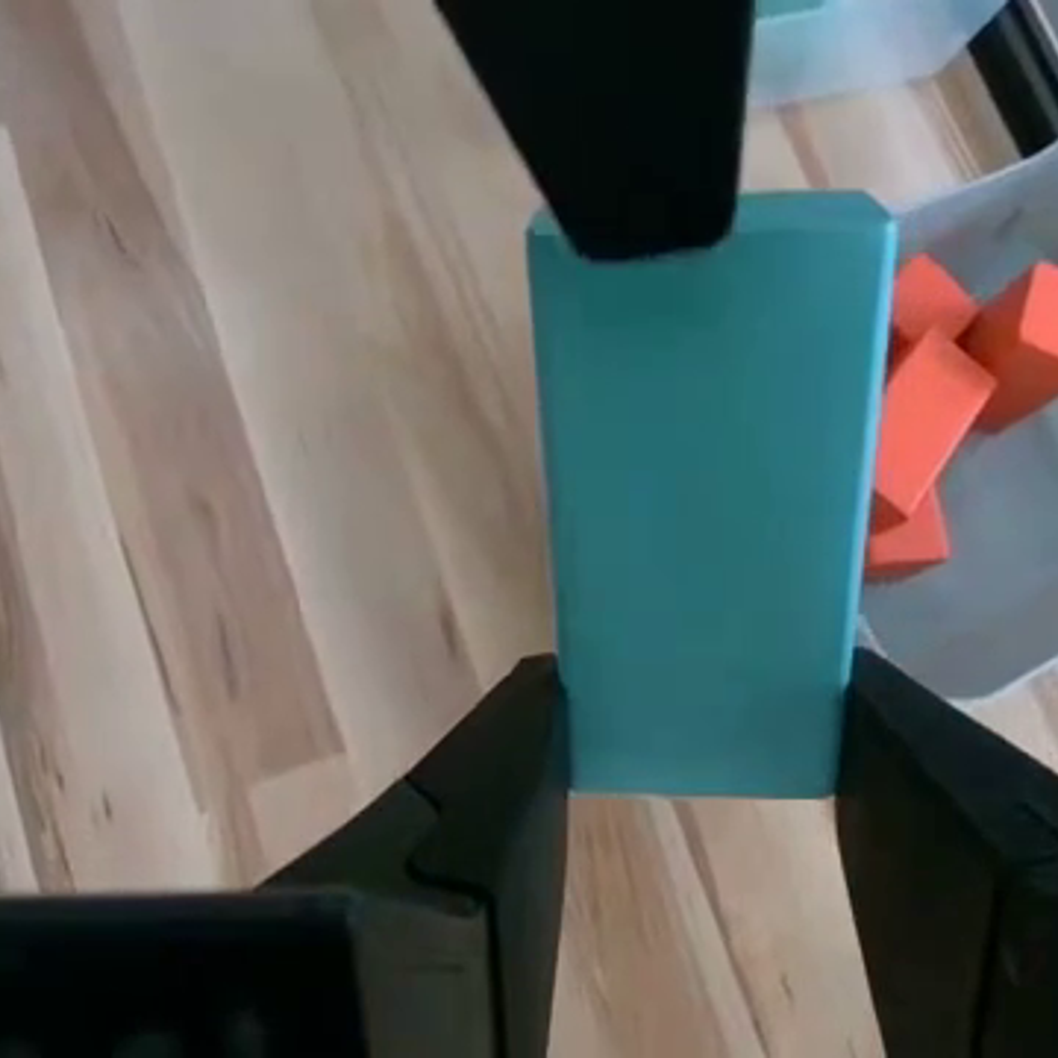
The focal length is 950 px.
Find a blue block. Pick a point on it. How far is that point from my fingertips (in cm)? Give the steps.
Where the fingertips would meet: pixel (692, 693), depth: about 10.9 cm
Blue block: pixel (709, 351), depth: about 8.2 cm
Ahead = object depth - fingertip depth = 8.2 - 10.9 = -2.7 cm
Right of the fingertips: about -0.1 cm
Down from the fingertips: about -3.4 cm
Distance = sqrt(ahead^2 + right^2 + down^2) = sqrt((-2.7)^2 + (-0.1)^2 + (-3.4)^2) = 4.3 cm
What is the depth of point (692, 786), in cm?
10.1
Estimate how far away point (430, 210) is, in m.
0.337
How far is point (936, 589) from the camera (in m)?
0.335
